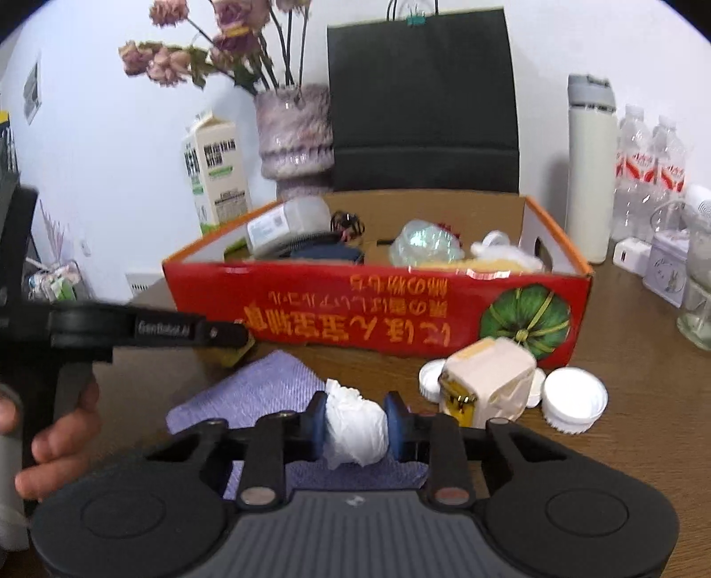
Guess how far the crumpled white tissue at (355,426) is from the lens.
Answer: 12 centimetres
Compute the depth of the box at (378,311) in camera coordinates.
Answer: 20 centimetres
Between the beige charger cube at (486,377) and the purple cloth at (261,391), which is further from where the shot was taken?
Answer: the purple cloth
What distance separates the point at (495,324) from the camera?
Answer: 19 centimetres
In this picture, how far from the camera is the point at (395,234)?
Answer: 41 centimetres
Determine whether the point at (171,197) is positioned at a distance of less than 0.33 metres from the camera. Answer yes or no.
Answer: no
